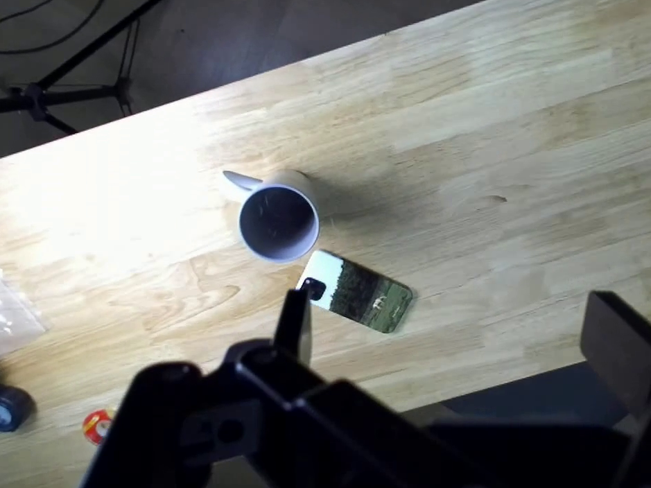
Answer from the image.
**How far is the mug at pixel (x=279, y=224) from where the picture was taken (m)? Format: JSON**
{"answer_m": 0.645}

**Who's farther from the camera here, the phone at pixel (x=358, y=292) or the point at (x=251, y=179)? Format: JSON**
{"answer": "phone at pixel (x=358, y=292)"}

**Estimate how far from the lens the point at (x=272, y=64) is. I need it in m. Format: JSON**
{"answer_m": 1.284}

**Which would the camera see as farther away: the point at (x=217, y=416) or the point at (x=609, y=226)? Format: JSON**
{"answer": "point at (x=609, y=226)"}

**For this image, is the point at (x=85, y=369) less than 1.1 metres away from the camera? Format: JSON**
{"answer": true}

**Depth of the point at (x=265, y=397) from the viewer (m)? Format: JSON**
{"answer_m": 0.105}

